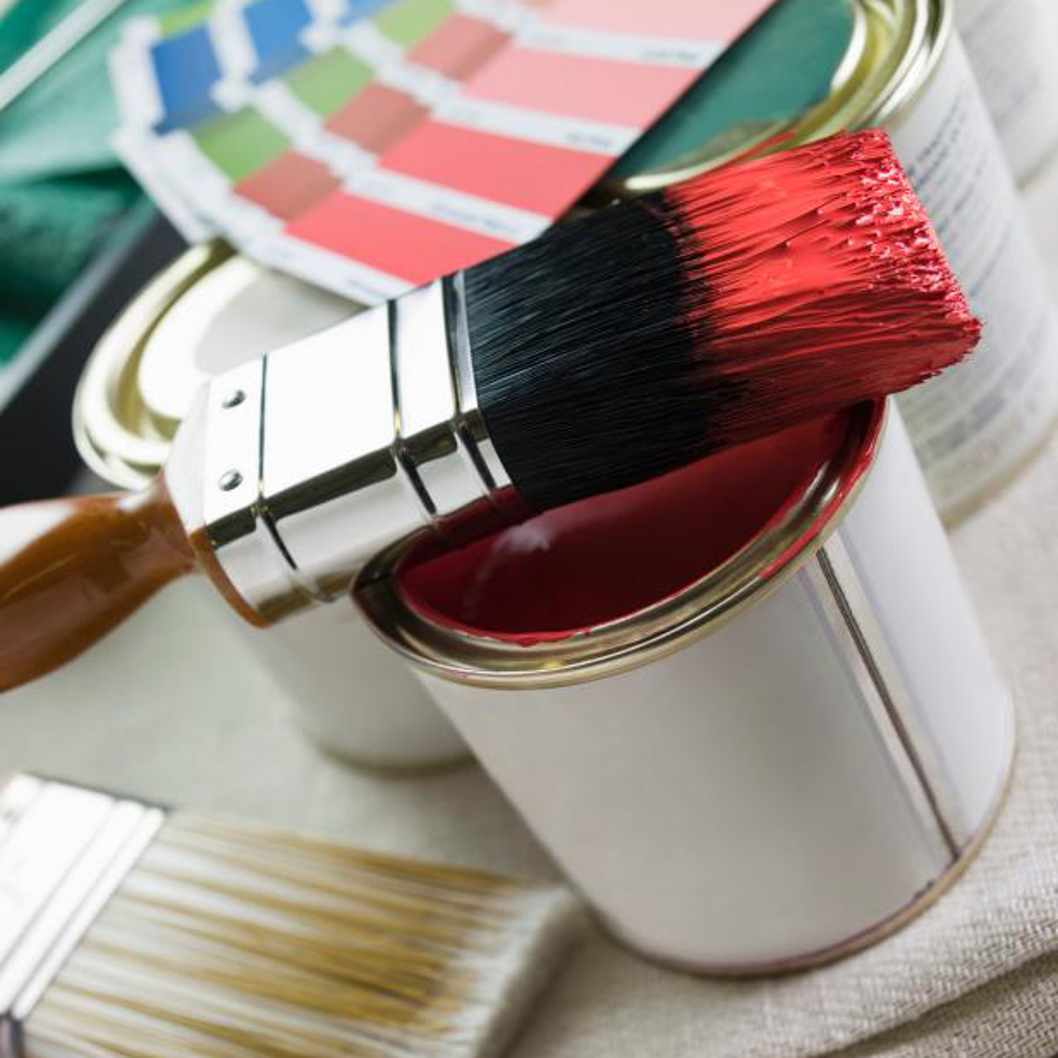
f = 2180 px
To fit around the open paint can near column 727, row 693, the fingers should spread 93 millimetres.
Of the open paint can near column 727, row 693 and the red color swatch near column 392, row 237, the more distant from the viewpoint is the red color swatch.
End to end, the red color swatch near column 392, row 237 spans about 45 millimetres.
